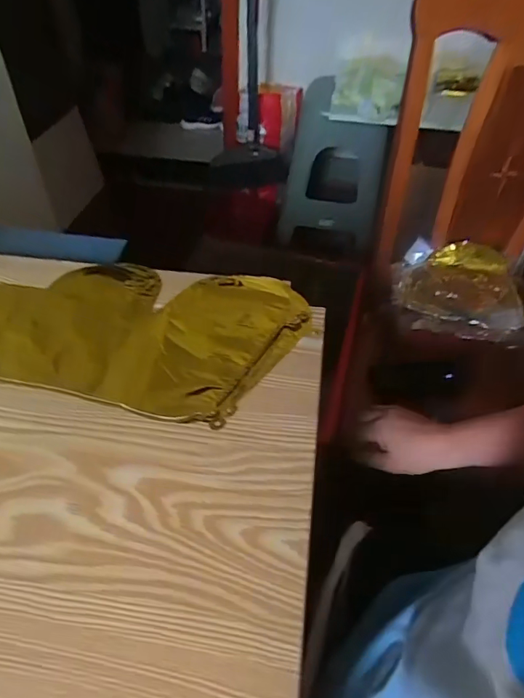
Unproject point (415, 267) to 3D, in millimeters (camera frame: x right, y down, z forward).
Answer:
(319, -166, 1037)

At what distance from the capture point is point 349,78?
76.14 inches

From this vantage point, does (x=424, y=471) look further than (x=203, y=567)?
Yes

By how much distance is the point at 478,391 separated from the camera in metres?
1.126

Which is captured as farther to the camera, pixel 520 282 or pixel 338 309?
pixel 338 309

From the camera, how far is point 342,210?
2.201 meters

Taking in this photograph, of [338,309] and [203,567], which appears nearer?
[203,567]

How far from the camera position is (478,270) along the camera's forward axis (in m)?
1.029

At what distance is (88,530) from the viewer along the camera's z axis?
35.1 centimetres

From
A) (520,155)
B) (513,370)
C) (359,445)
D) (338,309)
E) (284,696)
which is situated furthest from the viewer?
(338,309)

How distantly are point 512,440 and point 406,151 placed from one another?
812mm

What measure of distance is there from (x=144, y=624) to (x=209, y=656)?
0.164 ft

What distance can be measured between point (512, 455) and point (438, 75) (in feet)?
6.567

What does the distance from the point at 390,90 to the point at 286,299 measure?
1.641m

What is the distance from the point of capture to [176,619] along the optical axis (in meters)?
0.311

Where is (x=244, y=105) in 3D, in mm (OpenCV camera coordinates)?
(-87, -1054, 2157)

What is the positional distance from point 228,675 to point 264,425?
203 millimetres

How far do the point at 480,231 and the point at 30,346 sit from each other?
2.999 ft

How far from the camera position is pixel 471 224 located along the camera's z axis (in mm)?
1024

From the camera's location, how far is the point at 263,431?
1.396 ft

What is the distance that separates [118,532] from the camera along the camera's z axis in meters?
0.352

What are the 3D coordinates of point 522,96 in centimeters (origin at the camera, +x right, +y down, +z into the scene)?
(46.1, -44.6, 92.1)

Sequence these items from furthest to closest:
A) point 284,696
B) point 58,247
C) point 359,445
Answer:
point 58,247 → point 359,445 → point 284,696
